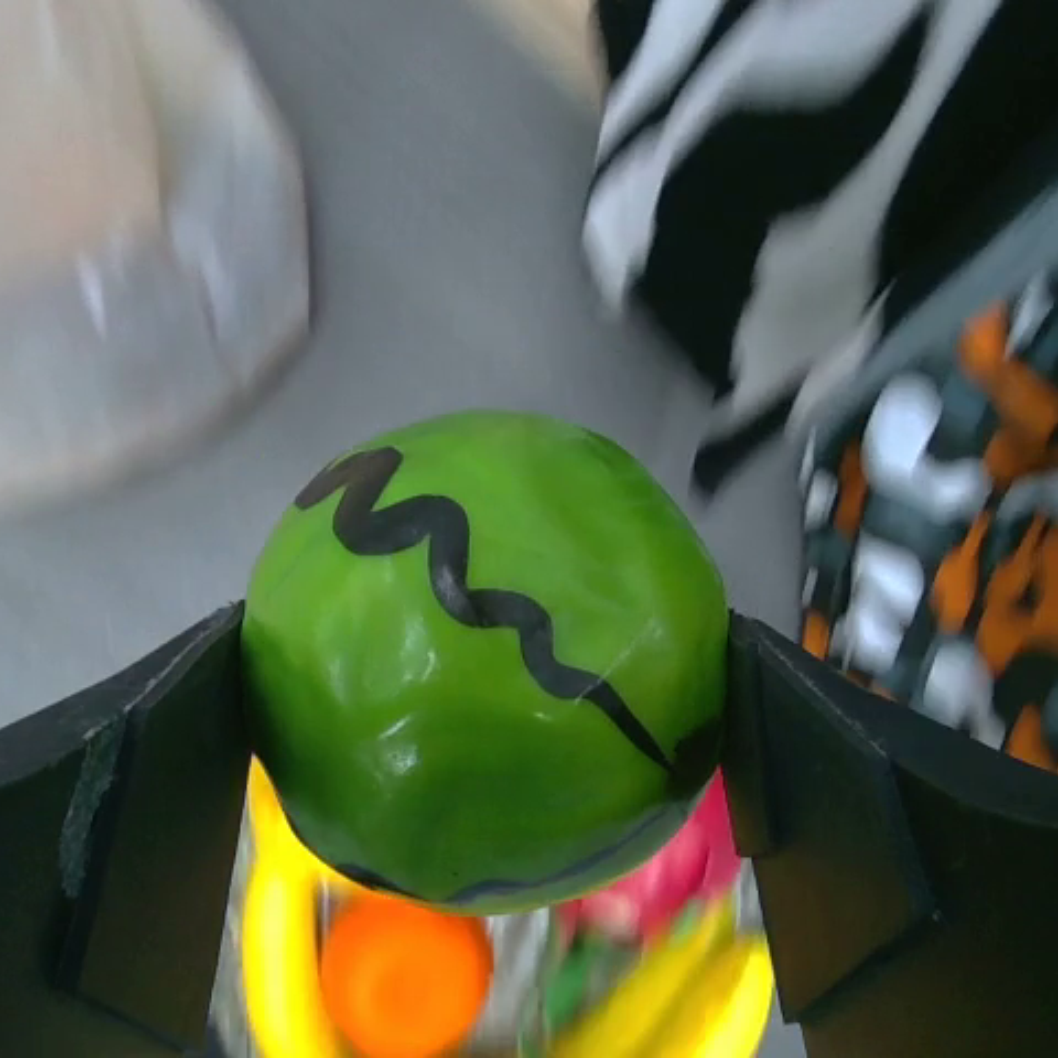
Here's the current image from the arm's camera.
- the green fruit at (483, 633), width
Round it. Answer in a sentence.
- My estimate is 7 centimeters.
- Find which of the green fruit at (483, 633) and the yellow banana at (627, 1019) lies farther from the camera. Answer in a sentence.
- The yellow banana is the farther one.
